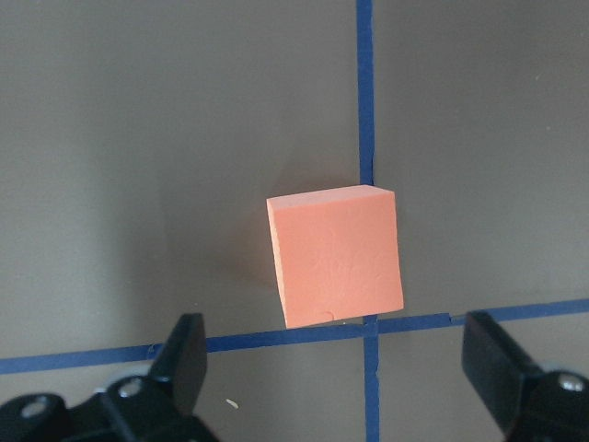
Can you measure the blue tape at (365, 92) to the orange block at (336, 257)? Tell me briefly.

I get 10.9 cm.

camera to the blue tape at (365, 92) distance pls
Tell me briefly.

I'd say 26.2 cm.

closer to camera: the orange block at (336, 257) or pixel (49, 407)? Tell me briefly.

Pixel (49, 407) is closer.

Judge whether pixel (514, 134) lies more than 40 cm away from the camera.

no

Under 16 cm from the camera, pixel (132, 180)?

no

